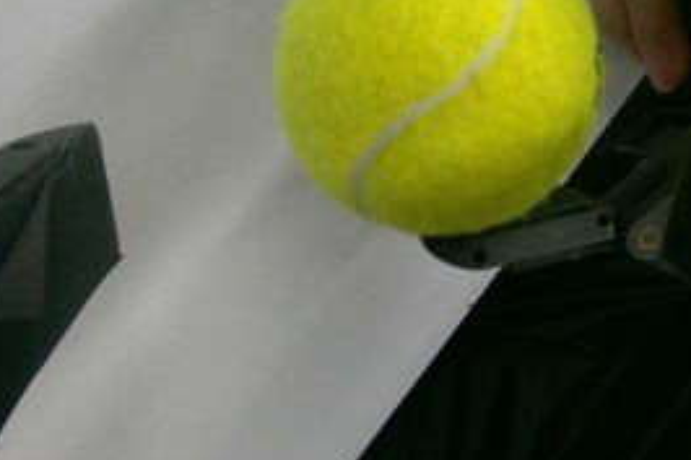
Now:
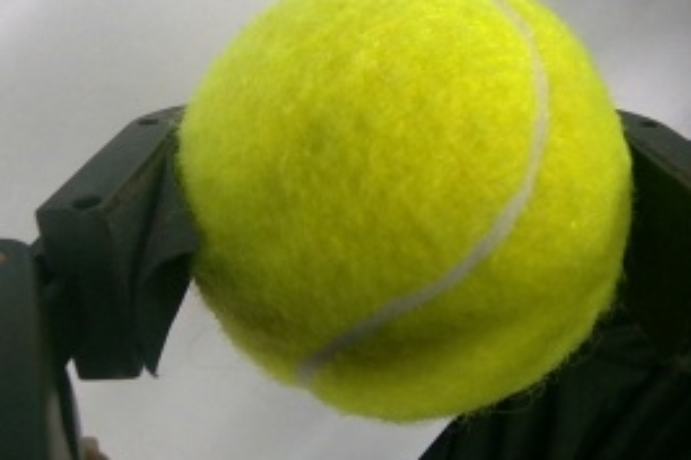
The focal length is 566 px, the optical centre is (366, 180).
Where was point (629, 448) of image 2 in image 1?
[583, 435]
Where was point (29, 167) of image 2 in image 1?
out of view
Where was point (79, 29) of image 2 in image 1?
out of view
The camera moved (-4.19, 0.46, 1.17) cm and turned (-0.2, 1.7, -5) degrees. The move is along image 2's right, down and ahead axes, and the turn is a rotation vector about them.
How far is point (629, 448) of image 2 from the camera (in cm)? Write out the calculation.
Same point in image 1: (583, 435)
Lens distortion: small
Corrected for the turn = (583, 435) rotated by (0.2, -1.7, 5) degrees = (541, 447)
Disparity in x = 541 - 629 = -88 px
Pixels from centre = 541 - 366 = 175 px
Depth = (focal length × move right - pixels from centre × move ahead) / disparity = (566 × (-4.19) - 175 × 1.17) / (-88) = (-2371.54 - 204.75) / (-88) = -2576.29 / (-88) = 29.3 cm
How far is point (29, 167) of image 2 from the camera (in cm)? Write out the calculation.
Same point in image 1: out of view, so can't triangulate
Estimated depth ≈ 15.2 cm
